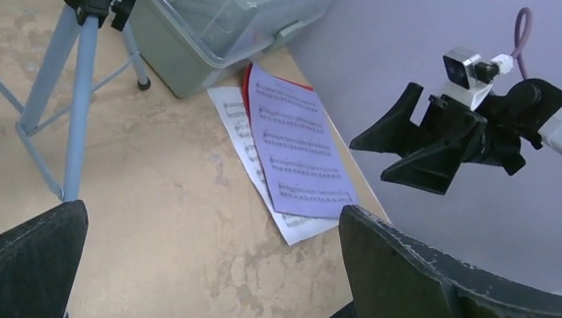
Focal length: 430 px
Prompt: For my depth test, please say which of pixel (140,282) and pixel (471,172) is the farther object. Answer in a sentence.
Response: It's pixel (471,172).

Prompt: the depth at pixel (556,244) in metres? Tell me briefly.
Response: Close to 0.76 m.

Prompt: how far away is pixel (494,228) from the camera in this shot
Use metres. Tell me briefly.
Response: Roughly 0.81 m from the viewpoint.

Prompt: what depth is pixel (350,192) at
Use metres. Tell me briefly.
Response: Estimated at 0.84 m.

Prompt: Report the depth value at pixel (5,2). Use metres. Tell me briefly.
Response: Looks like 0.54 m.

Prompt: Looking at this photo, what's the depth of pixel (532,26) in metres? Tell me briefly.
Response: 0.73 m or so.

